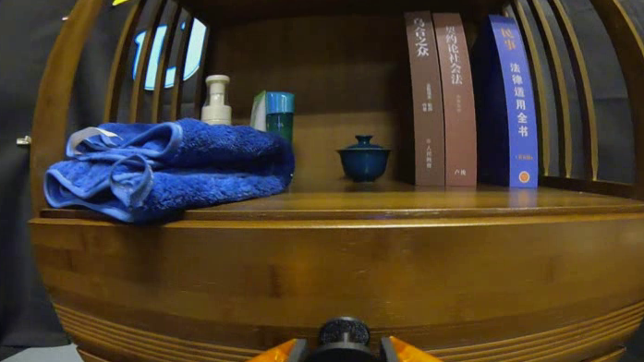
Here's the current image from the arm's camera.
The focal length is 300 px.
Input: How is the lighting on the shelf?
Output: The shelf is lit well enough to see its contents clearly.
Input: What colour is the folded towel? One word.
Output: Blue
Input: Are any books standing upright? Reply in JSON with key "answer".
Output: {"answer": "yes"}
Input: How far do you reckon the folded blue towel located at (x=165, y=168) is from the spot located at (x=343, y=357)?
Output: 6.1 inches.
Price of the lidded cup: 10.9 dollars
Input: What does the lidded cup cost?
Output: 10.9 dollars
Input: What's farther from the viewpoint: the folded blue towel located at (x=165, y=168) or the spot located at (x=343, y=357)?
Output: The folded blue towel.
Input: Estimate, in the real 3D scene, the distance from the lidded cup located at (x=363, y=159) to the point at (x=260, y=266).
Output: 10.4 inches.
